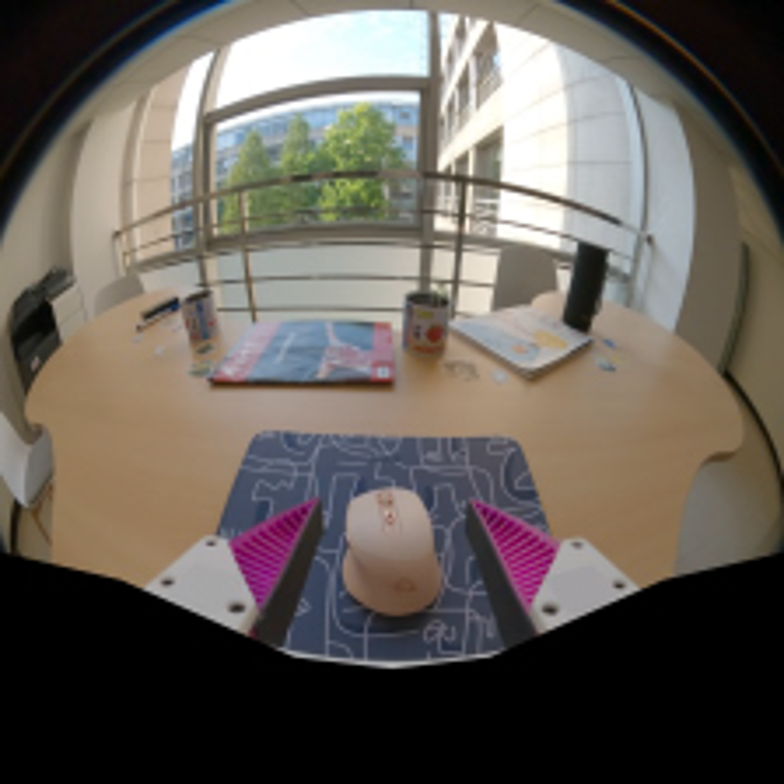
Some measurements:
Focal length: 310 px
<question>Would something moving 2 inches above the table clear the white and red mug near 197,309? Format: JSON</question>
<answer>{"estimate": false}</answer>
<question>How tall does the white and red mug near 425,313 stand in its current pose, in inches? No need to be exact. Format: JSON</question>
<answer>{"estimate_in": 3}</answer>
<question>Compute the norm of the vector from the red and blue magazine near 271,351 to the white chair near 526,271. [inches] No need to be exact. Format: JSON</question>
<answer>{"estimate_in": 49}</answer>
